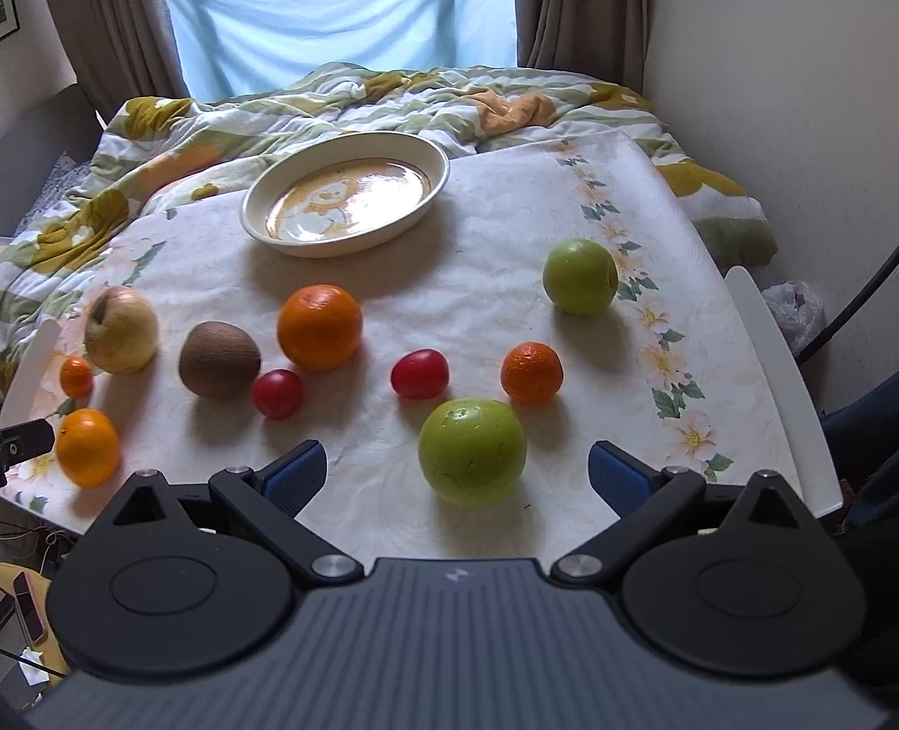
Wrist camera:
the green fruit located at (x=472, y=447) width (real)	5.0 cm
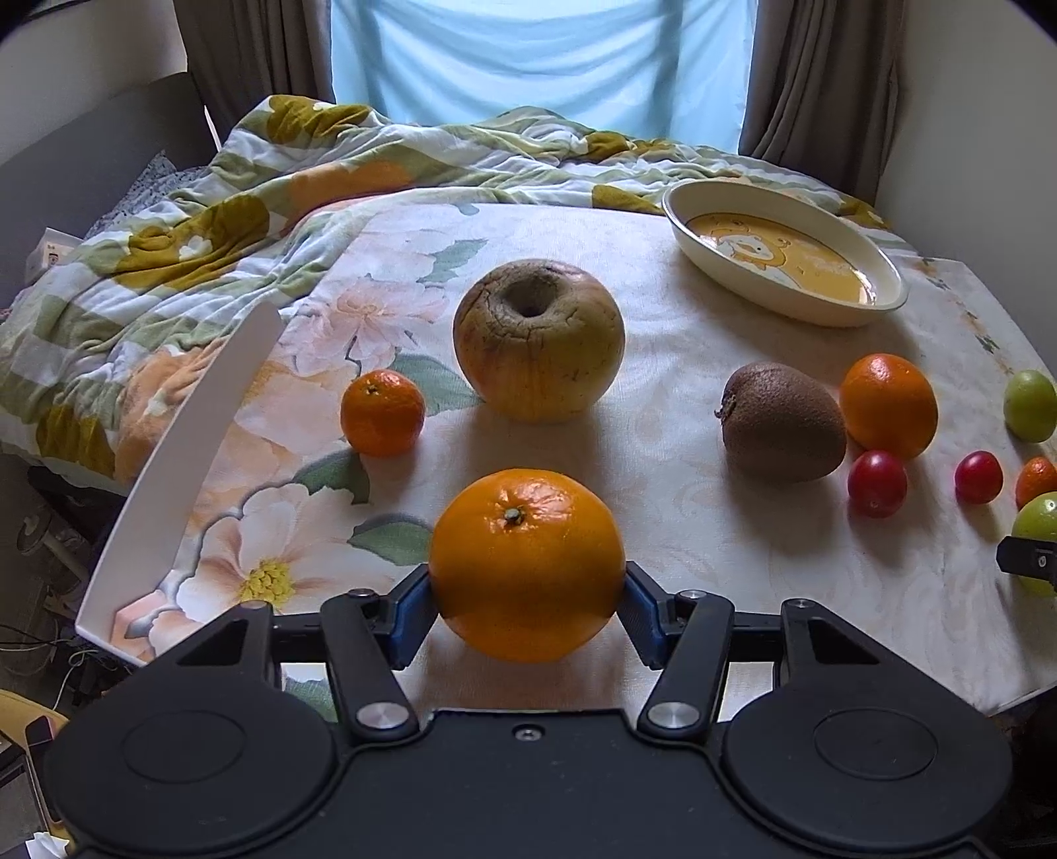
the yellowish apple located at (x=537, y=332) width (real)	6.8 cm
